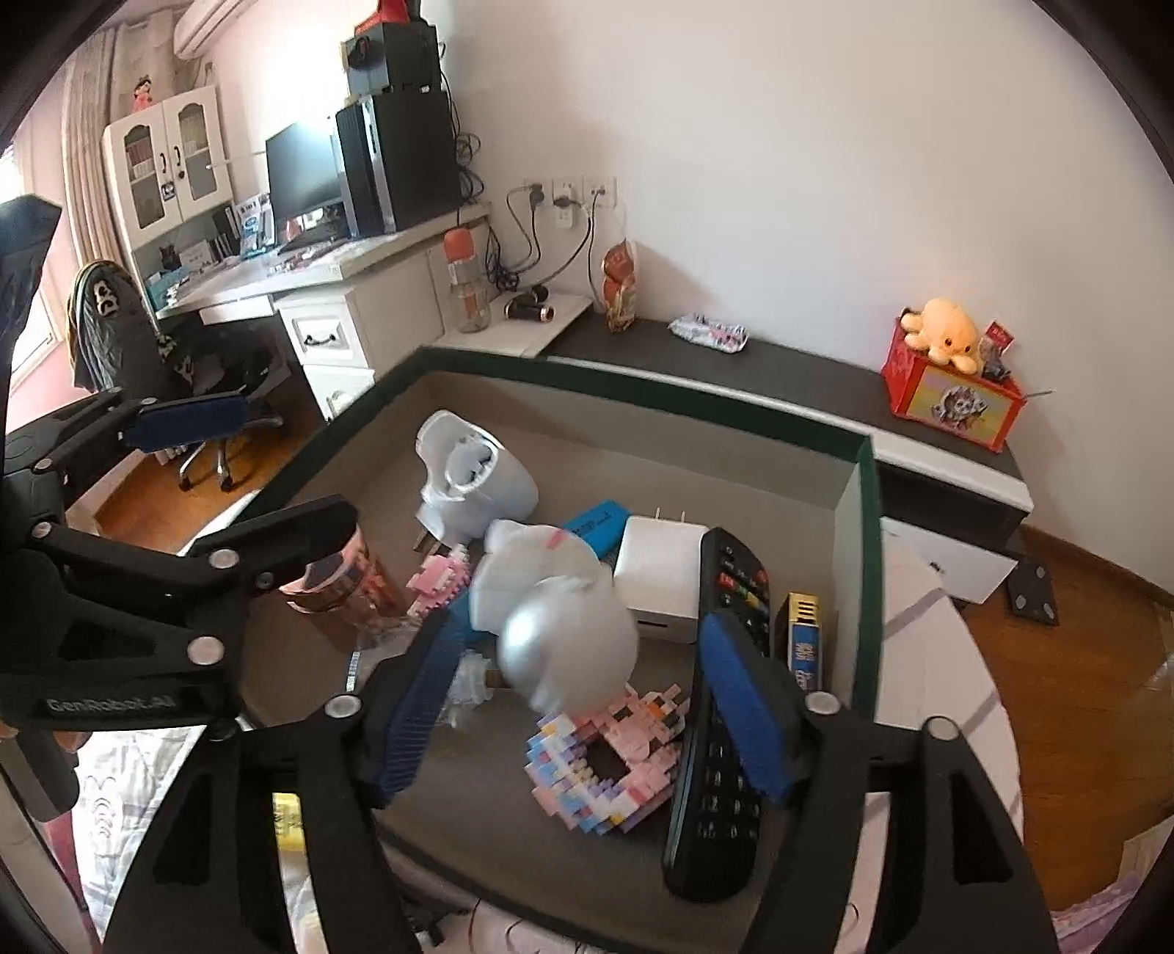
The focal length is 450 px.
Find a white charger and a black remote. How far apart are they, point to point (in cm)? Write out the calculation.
White charger: at (660, 577), depth ~ 18.4 cm
Black remote: at (723, 704), depth ~ 9.2 cm
Offset across the image ~ 1.5 cm
Depth offset = 18.4 - 9.2 = 9.2 cm
Straight-line distance = sqrt(offset across the image**2 + depth offset**2) = sqrt(1.5**2 + 9.2**2) = 9.3 cm
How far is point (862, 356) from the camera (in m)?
0.952
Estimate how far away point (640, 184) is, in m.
0.894
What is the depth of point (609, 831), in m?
0.134
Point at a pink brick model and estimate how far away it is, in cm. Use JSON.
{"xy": [608, 756], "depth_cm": 14.0}
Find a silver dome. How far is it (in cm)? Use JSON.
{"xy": [560, 624], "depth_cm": 12.7}
